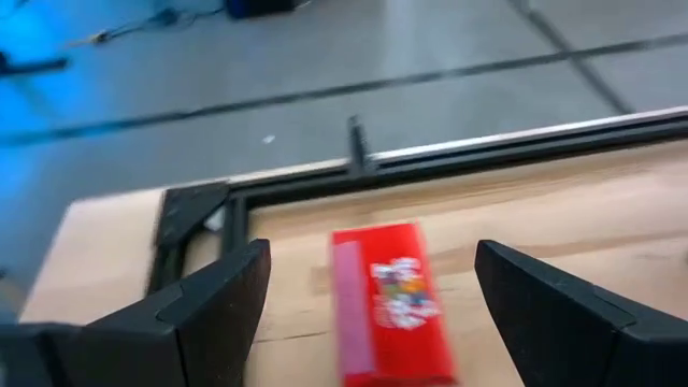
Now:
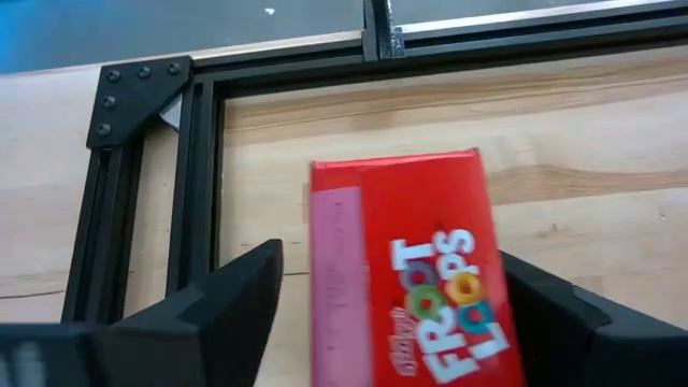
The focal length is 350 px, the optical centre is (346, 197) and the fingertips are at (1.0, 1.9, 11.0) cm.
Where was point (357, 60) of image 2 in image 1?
[345, 178]
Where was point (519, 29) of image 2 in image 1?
[459, 153]
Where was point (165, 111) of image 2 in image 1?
[208, 219]
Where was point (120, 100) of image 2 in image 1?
[178, 212]
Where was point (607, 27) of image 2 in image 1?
[524, 147]
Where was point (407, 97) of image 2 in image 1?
[384, 201]
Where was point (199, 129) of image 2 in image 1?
[234, 231]
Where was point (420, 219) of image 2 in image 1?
[389, 253]
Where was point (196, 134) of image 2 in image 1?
[231, 235]
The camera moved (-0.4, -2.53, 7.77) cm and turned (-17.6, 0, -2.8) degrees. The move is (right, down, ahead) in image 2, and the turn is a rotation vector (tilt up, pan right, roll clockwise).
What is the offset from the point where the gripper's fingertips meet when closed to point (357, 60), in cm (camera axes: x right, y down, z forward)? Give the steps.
Match in image 1: (345, 178)
Lens distortion: small
With the camera's turn undone = (345, 178) rotated by (17.6, 0, 2.8) degrees = (349, 65)
Disparity in x = 349 - 357 = -8 px, too small to triangulate
Depth by eye: about 22.7 cm
Right of the camera = (x - centre x) * depth / focal length = (357 - 346) * 22.7 / 350 = 0.7 cm
Down from the camera = (y - centre y) * depth / focal length = (60 - 197) * 22.7 / 350 = -8.9 cm
Offset = (right, down, depth) - fingertips = (0.7, -8.9, 22.7) - (1.0, 1.9, 11.0) = (-0.3, -10.8, 11.7) cm
Is that point where the fingertips would close? no
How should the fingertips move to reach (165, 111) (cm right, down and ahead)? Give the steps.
Match in image 1: (208, 219)
Lens distortion: small
With the camera's turn undone = (208, 219) rotated by (17.6, 0, 2.8) degrees = (205, 103)
Disparity in x = 205 - 165 = 40 px
Pixels from centre = 205 - 346 = -141 px
Depth = (focal length * move right - pixels from centre * move ahead) / disparity = (350 * (-0.4) - (-141) * 7.77) / 40 = (-140 - (-1095.57)) / 40 = 955.57 / 40 = 23.9 cm
Right of the camera: about -12.5 cm
Down from the camera: about -6.0 cm
Offset = (right, down, depth) - fingertips = (-12.5, -6.0, 23.9) - (1.0, 1.9, 11.0) = (-13.5, -7.9, 12.9) cm
Is that point where the fingertips would close? no
